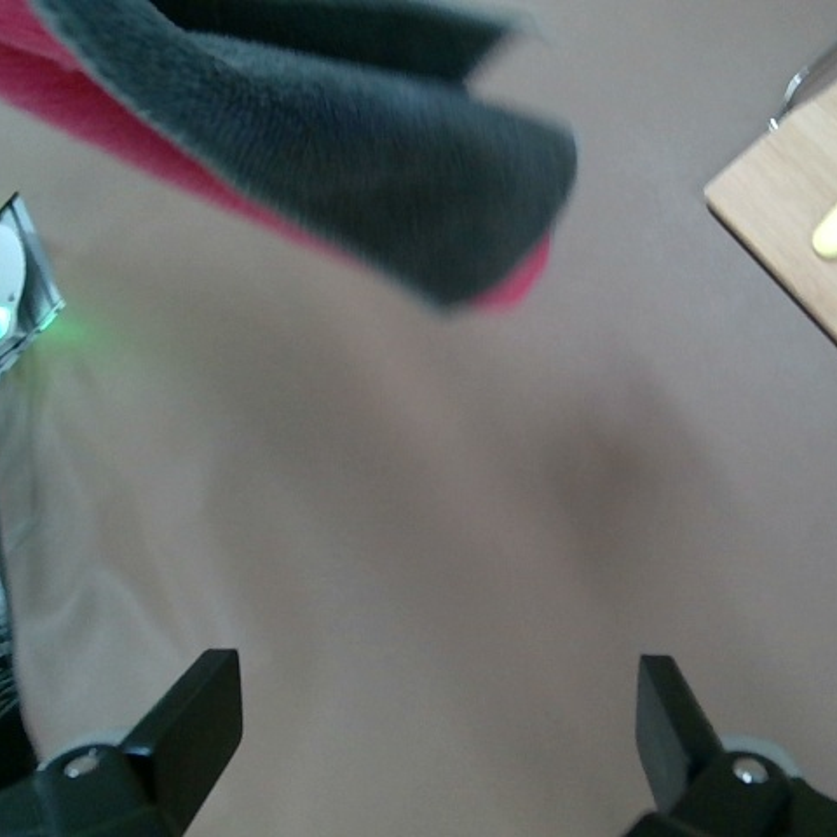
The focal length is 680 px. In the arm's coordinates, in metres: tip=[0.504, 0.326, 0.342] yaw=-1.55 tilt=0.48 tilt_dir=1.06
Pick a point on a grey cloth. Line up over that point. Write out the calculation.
Grey cloth: pixel (330, 108)
Where the gripper would land: (674, 557)
Offset right in the image ≈ -0.030 m
Offset up in the image ≈ 0.148 m
Image right, in the arm's axes = (cos(yaw), sin(yaw)) = (cos(-1.55), sin(-1.55)) = (0.021, -1.000)
Image up, in the arm's axes = (-sin(yaw), cos(yaw)) = (1.000, 0.021)
Move = offset right · image right + offset up · image up = -0.030 · (0.021, -1.000) + 0.148 · (1.000, 0.021) = (0.147, 0.033) m
Target = tip + move = (0.504, 0.326) + (0.147, 0.033) = (0.651, 0.359) m
Distance to move = √(0.147² + 0.033²) = 0.151 m
Already lined up (within 0.02 m)? 0.151 ≥ 0.02, so no
